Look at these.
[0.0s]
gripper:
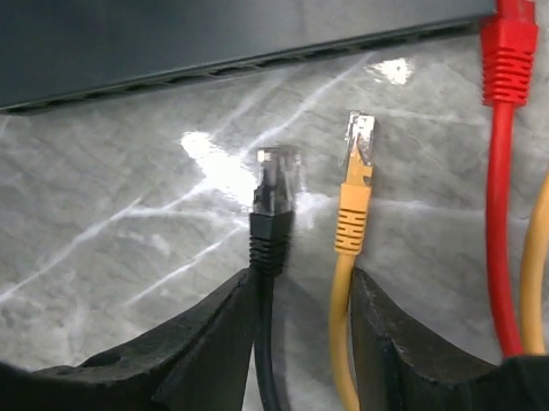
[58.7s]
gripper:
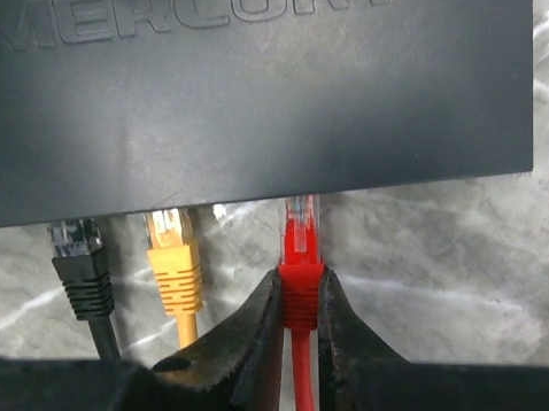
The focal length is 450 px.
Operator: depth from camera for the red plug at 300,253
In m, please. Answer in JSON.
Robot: {"answer_m": 0.140}
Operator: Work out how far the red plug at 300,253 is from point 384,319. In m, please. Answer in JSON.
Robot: {"answer_m": 0.039}
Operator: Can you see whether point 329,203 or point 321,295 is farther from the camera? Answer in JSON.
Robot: {"answer": "point 329,203"}
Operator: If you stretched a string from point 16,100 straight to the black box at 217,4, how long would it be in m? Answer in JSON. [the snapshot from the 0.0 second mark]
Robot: {"answer_m": 0.070}
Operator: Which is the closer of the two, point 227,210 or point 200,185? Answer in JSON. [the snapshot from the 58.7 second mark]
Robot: {"answer": "point 200,185"}
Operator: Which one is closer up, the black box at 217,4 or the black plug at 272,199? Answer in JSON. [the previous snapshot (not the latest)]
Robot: {"answer": "black box"}
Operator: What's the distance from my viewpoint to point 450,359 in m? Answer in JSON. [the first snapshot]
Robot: {"answer_m": 0.073}
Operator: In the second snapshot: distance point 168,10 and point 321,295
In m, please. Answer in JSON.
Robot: {"answer_m": 0.083}
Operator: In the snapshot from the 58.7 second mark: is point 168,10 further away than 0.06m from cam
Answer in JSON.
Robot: {"answer": true}
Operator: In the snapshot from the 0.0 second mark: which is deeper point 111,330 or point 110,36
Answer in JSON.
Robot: {"answer": "point 111,330"}
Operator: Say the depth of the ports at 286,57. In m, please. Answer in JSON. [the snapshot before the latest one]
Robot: {"answer_m": 0.134}
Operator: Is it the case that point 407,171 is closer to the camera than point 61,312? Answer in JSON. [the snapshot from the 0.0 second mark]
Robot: {"answer": true}
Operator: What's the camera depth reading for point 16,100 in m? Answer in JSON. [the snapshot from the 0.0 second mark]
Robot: {"answer_m": 0.146}
